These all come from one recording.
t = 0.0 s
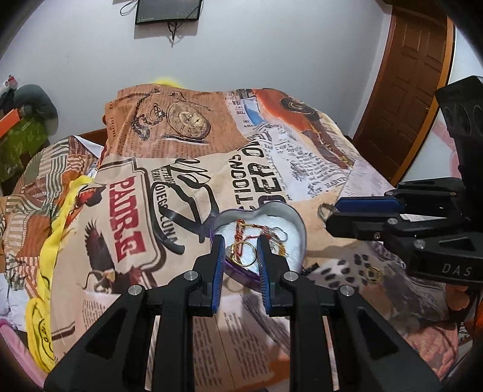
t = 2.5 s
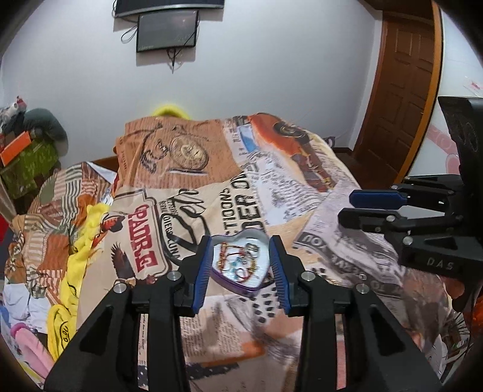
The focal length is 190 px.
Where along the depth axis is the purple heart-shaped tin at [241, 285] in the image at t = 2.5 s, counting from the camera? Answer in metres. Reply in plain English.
Seen from the camera, the purple heart-shaped tin at [241, 285] in the image at t = 2.5 s lies at a depth of 0.216 m.
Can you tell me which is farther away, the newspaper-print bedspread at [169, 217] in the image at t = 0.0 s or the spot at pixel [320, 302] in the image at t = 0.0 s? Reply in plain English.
Of the newspaper-print bedspread at [169, 217] in the image at t = 0.0 s and the spot at pixel [320, 302] in the image at t = 0.0 s, the more remote from the camera is the newspaper-print bedspread at [169, 217] in the image at t = 0.0 s.
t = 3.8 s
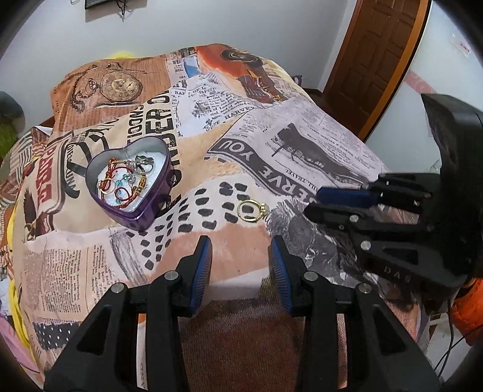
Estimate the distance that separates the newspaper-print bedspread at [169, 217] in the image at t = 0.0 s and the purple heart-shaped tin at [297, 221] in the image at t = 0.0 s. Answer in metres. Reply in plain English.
The vector from the newspaper-print bedspread at [169, 217] in the image at t = 0.0 s to the purple heart-shaped tin at [297, 221] in the image at t = 0.0 s has a length of 0.145 m.
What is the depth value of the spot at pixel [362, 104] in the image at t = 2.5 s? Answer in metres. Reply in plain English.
From where the picture was taken, the spot at pixel [362, 104] in the image at t = 2.5 s is about 1.648 m away.
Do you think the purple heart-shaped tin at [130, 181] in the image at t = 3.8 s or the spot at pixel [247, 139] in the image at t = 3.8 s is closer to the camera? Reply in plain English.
Of the two, the purple heart-shaped tin at [130, 181] in the image at t = 3.8 s and the spot at pixel [247, 139] in the image at t = 3.8 s, the one nearest the camera is the purple heart-shaped tin at [130, 181] in the image at t = 3.8 s.
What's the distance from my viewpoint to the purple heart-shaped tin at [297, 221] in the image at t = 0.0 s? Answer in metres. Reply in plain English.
The depth of the purple heart-shaped tin at [297, 221] in the image at t = 0.0 s is 0.201 m.
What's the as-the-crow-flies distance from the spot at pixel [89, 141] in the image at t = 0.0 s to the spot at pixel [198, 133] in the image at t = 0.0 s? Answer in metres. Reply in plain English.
The spot at pixel [89, 141] in the image at t = 0.0 s and the spot at pixel [198, 133] in the image at t = 0.0 s are 0.534 m apart.
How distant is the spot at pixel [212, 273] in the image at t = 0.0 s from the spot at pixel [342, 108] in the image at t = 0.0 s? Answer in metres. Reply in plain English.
Measured point to point, the spot at pixel [342, 108] in the image at t = 0.0 s and the spot at pixel [212, 273] in the image at t = 0.0 s are 2.171 m apart.
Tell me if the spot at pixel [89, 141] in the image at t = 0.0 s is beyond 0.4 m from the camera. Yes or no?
yes
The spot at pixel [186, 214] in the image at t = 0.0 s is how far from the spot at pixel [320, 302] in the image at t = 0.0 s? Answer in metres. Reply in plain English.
The segment joining the spot at pixel [320, 302] in the image at t = 0.0 s and the spot at pixel [186, 214] in the image at t = 0.0 s has a length of 0.174 m.
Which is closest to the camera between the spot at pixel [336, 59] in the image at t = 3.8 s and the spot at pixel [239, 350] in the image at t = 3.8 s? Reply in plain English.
The spot at pixel [336, 59] in the image at t = 3.8 s and the spot at pixel [239, 350] in the image at t = 3.8 s differ in depth, and the closer of them is the spot at pixel [239, 350] in the image at t = 3.8 s.
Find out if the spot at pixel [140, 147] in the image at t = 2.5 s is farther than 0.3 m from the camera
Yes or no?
yes
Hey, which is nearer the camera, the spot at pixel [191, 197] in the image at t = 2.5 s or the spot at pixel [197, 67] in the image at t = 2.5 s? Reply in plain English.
Looking at the spot at pixel [191, 197] in the image at t = 2.5 s and the spot at pixel [197, 67] in the image at t = 2.5 s, what sits nearer the lens is the spot at pixel [191, 197] in the image at t = 2.5 s.
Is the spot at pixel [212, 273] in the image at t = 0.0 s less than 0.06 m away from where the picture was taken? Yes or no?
no
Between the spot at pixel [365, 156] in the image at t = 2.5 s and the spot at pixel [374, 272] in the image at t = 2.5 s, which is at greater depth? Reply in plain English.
Seen from the camera, of the spot at pixel [365, 156] in the image at t = 2.5 s and the spot at pixel [374, 272] in the image at t = 2.5 s the further one is the spot at pixel [365, 156] in the image at t = 2.5 s.
